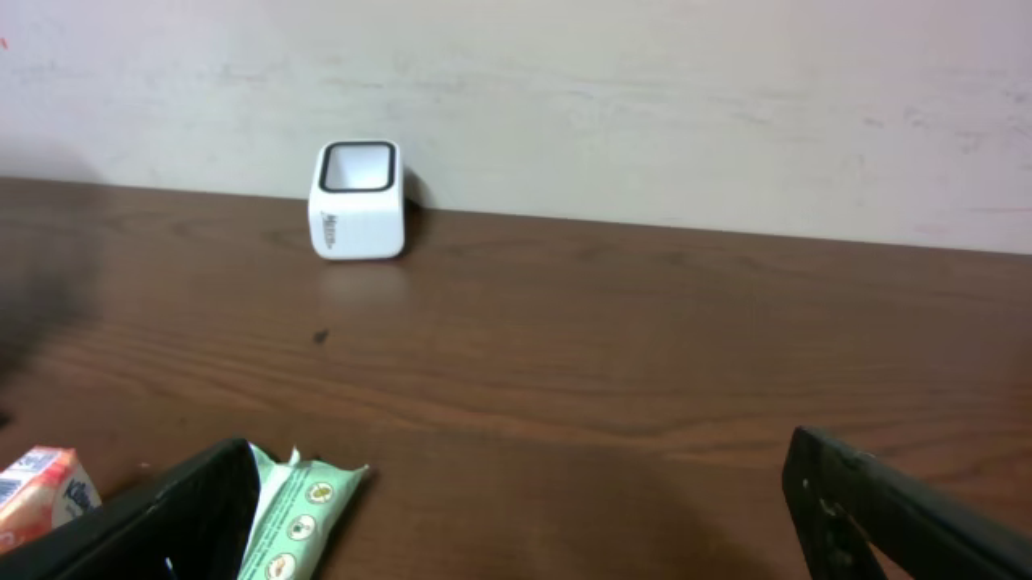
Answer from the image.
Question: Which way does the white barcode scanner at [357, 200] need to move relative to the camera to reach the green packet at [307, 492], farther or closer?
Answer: closer

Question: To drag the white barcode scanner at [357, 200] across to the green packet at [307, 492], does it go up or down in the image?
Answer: down

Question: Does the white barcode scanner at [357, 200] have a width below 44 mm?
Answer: no

